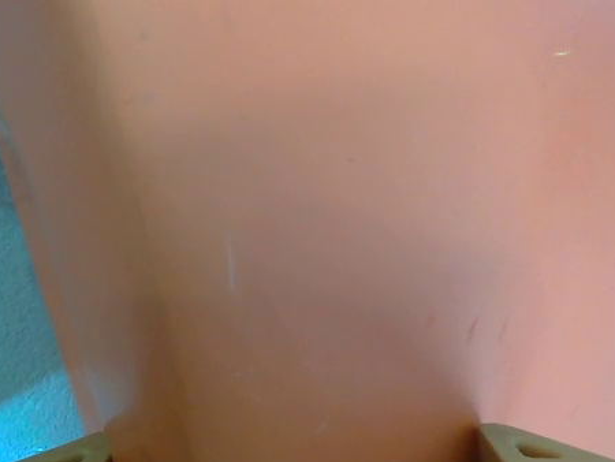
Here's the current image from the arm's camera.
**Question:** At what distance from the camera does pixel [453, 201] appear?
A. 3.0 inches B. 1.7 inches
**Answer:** A

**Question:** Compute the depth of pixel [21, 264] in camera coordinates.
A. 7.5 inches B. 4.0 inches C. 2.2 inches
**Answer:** B

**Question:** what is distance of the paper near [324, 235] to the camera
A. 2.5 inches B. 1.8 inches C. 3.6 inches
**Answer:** A

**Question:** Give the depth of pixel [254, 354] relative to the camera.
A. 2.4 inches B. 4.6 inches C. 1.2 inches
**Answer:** A

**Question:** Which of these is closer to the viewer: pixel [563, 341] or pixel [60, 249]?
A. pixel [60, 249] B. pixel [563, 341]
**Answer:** A

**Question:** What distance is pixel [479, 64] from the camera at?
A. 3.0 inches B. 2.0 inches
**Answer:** A

